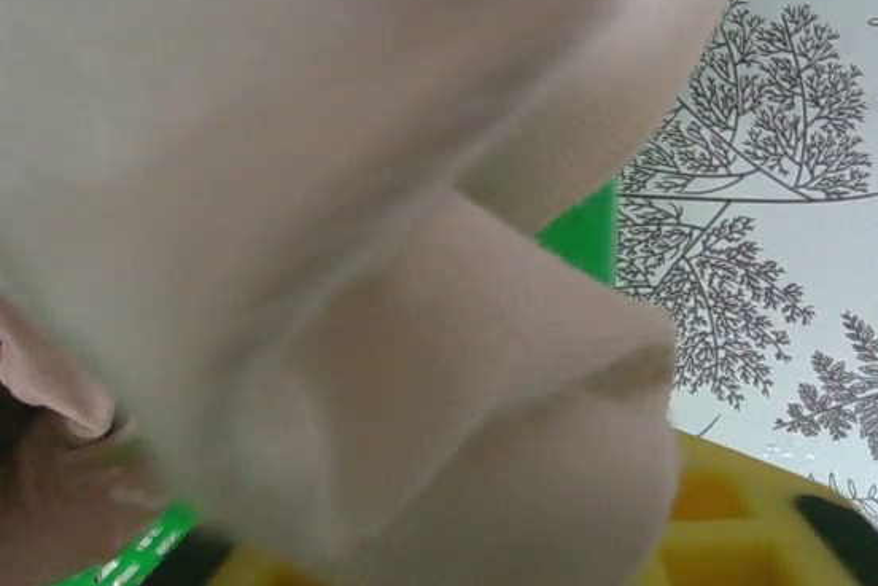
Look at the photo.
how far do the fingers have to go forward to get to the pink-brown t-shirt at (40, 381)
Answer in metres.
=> Roughly 0.063 metres.
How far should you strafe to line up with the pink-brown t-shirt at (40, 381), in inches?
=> From here, 5.3 inches to the left.
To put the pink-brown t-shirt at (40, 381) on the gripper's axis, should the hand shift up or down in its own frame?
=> You'd move down.
